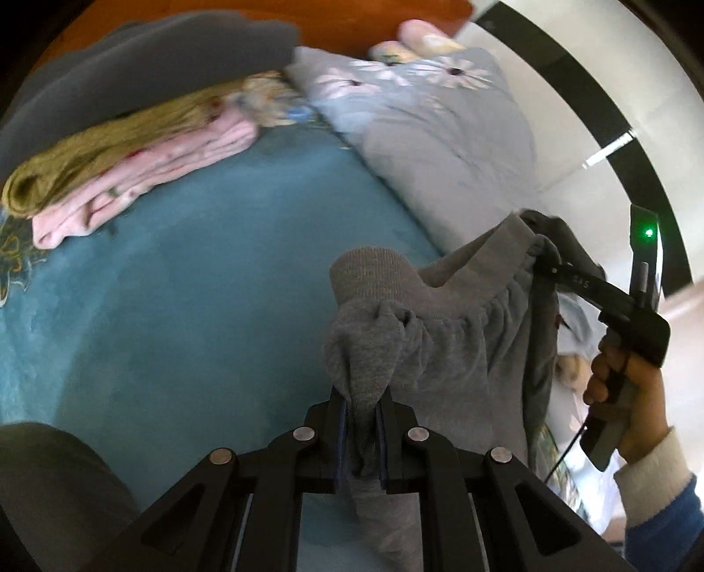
Find the teal plush bedspread. Give the pixel, then the depth in inches.
Answer:
(211, 281), 8.9in
